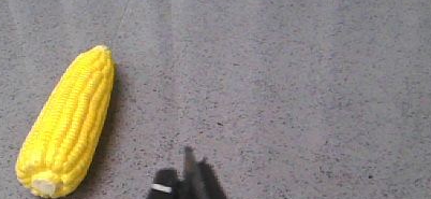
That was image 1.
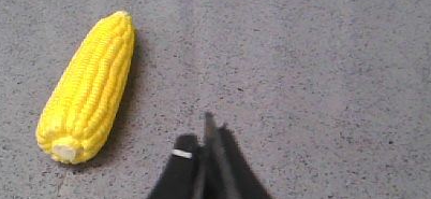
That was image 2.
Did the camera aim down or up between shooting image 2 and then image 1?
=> Up.
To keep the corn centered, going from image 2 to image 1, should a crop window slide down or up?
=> Down.
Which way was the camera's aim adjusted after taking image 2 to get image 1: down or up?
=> Up.
